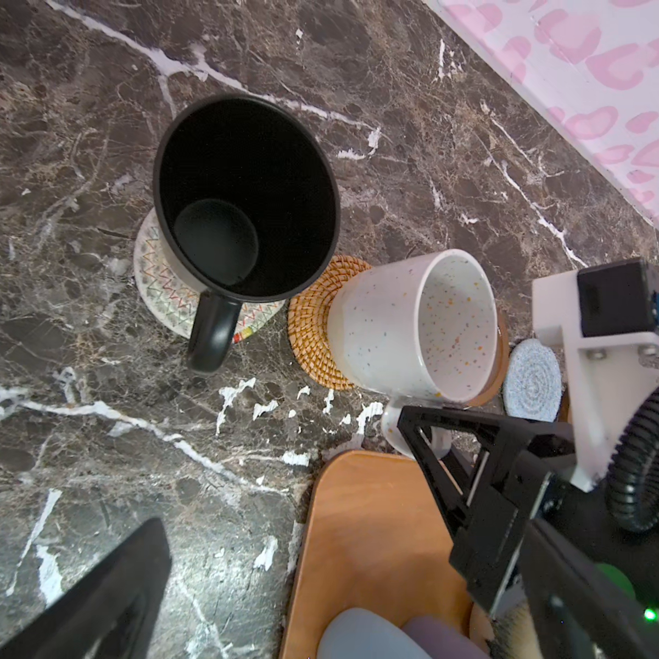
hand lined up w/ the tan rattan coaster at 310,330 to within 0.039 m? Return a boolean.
False
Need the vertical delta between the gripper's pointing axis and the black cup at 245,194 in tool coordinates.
0.052 m up
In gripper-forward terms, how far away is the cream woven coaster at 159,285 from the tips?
0.164 m
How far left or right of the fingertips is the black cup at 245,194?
0.063 m to the left
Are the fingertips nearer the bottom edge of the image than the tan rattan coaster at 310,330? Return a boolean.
True
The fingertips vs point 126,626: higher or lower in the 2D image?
Higher
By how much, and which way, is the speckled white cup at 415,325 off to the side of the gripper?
0.041 m to the right
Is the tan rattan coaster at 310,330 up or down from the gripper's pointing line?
Down
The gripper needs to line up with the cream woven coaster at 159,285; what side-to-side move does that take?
0.119 m to the left
